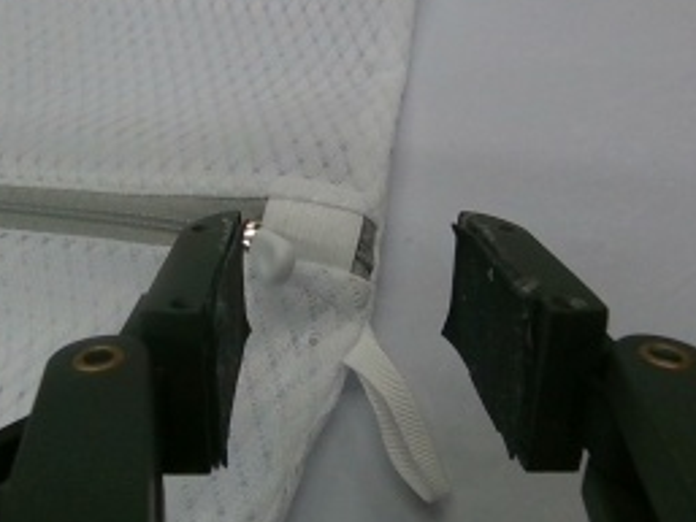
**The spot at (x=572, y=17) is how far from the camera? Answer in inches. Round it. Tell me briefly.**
Maybe 7 in.

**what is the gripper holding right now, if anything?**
nothing, it's empty

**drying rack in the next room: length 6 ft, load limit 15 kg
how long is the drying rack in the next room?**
6 ft

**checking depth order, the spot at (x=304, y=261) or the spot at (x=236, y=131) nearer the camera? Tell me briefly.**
That would be the spot at (x=304, y=261).

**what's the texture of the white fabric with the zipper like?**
it's a mesh covered in rows of tiny holes.

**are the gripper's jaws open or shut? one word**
open

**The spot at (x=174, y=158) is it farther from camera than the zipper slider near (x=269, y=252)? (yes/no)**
Yes

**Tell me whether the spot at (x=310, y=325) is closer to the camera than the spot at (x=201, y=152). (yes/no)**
Yes

